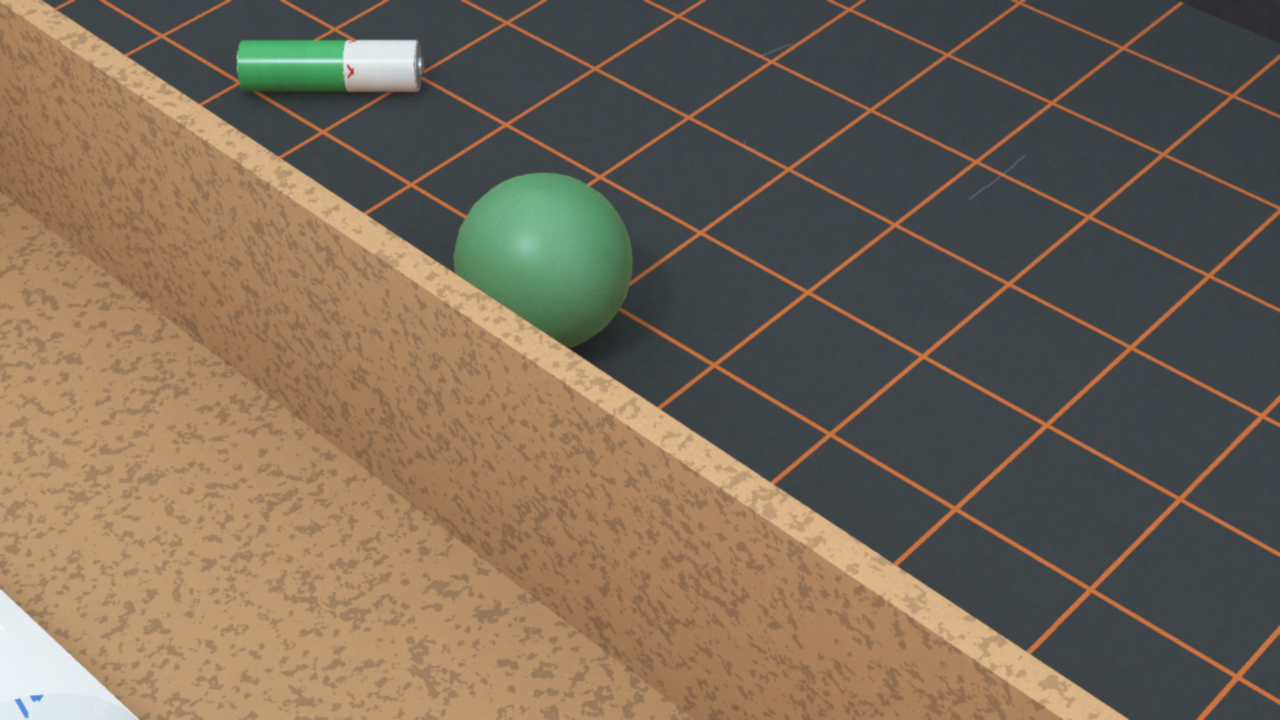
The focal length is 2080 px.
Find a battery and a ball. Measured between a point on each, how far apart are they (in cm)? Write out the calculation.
Battery: at (330, 65), depth ≈ 57.8 cm
Ball: at (548, 254), depth ≈ 47.7 cm
Offset across the image ≈ 8.7 cm
Depth offset = 57.8 - 47.7 = 10.1 cm
Distance = sqrt(offset across the image^2 + depth offset^2) = sqrt(8.7^2 + 10.1^2) = 13.3 cm
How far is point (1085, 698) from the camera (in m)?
0.33
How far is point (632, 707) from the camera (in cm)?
42.3
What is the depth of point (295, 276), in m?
0.45
